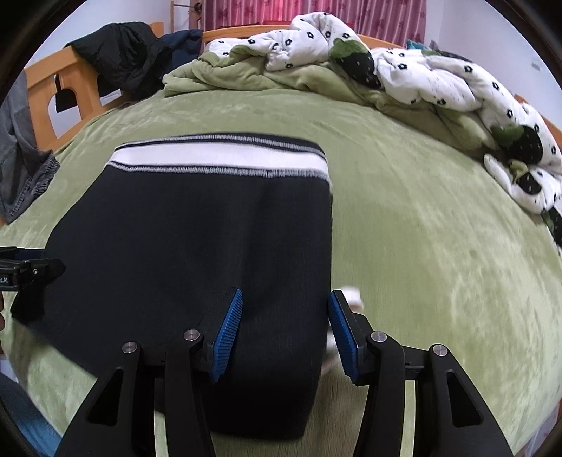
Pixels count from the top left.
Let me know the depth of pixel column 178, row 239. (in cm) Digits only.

14.8

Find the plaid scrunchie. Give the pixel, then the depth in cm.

No plaid scrunchie in this image

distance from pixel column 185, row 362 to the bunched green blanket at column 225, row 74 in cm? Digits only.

75.7

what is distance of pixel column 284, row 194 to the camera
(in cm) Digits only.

16.2

